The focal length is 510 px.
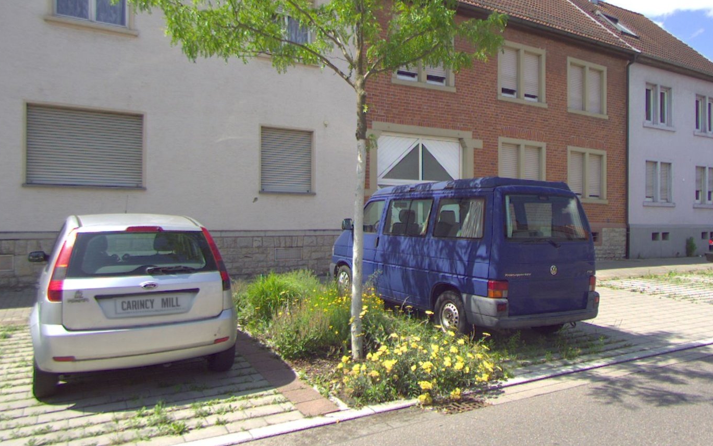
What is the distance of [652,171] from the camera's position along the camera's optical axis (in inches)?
772

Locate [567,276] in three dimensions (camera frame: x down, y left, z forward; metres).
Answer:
(0.61, -2.49, 6.00)

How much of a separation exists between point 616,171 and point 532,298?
14834 millimetres

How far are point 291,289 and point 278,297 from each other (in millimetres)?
216

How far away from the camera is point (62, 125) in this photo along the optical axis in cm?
1004

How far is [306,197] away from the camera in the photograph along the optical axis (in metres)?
12.4

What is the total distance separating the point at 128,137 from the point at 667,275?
1320 cm

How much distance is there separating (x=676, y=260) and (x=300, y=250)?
12668 millimetres

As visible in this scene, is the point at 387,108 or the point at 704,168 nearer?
the point at 387,108

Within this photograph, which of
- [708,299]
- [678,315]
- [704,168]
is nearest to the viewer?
[678,315]

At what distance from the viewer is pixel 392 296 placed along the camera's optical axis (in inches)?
290

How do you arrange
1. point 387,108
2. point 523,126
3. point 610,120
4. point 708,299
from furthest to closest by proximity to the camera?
point 610,120 → point 523,126 → point 387,108 → point 708,299

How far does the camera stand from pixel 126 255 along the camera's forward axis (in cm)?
434

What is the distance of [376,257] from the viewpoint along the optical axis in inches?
306

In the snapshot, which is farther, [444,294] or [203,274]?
[444,294]

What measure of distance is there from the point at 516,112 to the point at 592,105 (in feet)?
13.3

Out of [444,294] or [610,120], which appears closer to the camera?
[444,294]

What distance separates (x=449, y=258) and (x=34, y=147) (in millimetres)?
8248

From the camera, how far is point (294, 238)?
40.2 ft

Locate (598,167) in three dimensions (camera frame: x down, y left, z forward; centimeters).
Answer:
(-190, -864, 1801)

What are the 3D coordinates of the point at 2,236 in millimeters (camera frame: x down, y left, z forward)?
(220, 6378, 9457)

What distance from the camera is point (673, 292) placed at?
33.8 ft

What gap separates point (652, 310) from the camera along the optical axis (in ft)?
27.1
